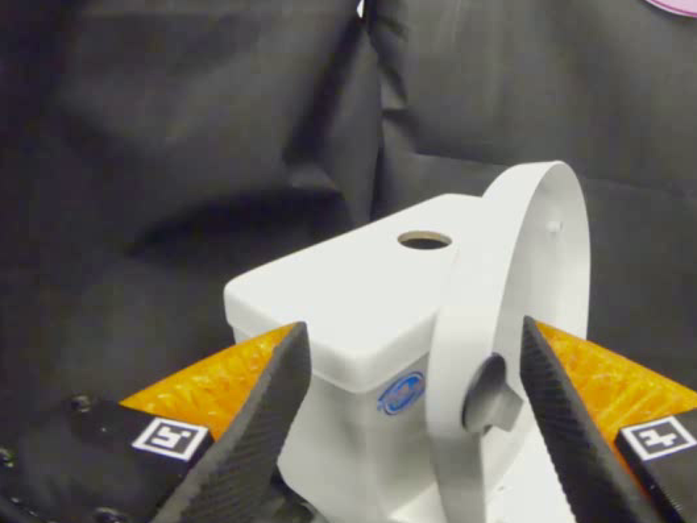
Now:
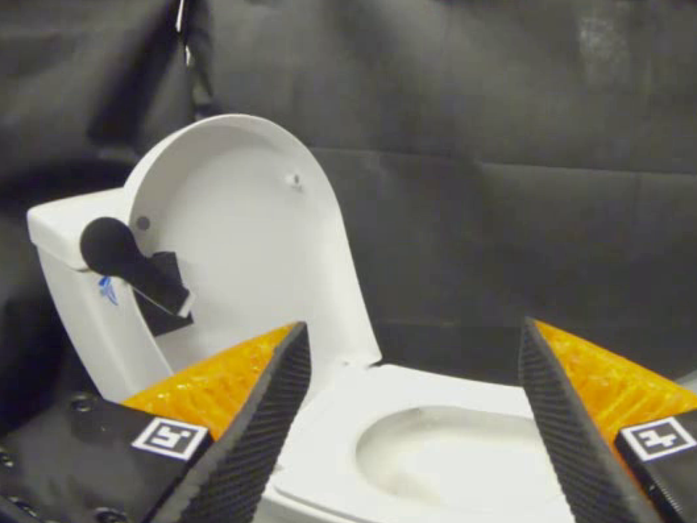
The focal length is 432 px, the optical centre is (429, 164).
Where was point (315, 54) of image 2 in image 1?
[531, 62]
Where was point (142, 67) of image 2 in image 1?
[336, 64]
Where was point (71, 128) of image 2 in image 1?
[261, 141]
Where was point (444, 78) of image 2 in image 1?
[670, 104]
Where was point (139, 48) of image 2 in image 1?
[335, 39]
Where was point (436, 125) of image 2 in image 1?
[657, 155]
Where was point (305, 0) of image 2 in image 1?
out of view
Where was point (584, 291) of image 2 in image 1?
out of view
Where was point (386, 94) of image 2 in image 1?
[609, 115]
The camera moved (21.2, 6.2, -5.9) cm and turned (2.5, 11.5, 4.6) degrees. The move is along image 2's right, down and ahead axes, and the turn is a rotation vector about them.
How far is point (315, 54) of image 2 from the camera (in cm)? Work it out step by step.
Match in image 1: (531, 62)
Lens distortion: too large to triangulate
Depth ≈ 71.3 cm
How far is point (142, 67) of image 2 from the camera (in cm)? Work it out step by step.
Match in image 1: (336, 64)
Lens distortion: too large to triangulate
Depth ≈ 53.7 cm
